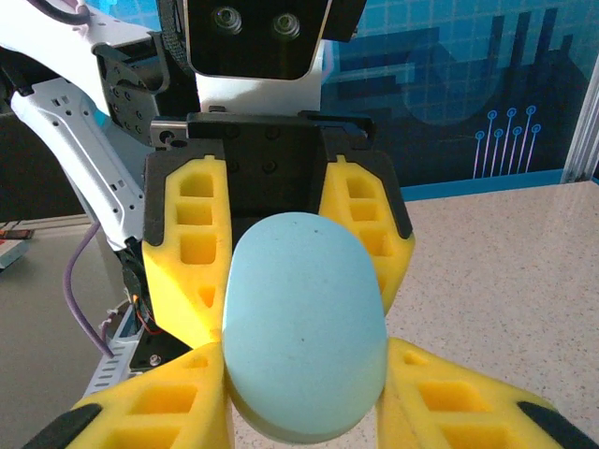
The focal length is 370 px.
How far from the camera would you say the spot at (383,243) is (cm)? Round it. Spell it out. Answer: Twelve centimetres.
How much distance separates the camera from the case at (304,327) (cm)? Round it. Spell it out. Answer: Eight centimetres.
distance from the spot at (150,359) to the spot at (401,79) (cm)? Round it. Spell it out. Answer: Sixty-one centimetres.
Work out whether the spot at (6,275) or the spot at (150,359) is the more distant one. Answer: The spot at (6,275).
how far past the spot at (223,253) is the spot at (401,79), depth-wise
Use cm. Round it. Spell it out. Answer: Fifty-six centimetres.
